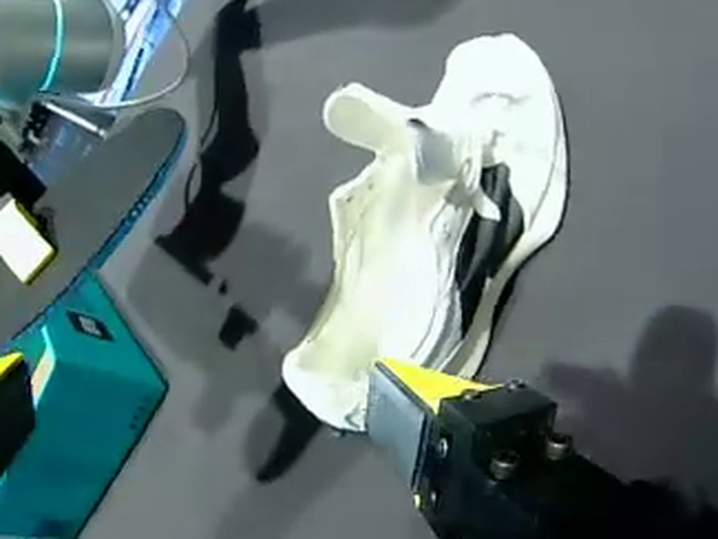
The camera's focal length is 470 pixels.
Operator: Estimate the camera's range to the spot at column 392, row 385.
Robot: 10.4 cm.
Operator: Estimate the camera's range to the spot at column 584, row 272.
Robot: 28.9 cm.
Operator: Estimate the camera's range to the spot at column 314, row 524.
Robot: 33.3 cm.
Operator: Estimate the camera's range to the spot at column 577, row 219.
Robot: 30.0 cm.
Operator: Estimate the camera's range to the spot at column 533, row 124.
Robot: 28.4 cm.
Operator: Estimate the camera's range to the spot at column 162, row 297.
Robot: 54.5 cm.
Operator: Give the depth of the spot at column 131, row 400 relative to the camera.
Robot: 45.1 cm.
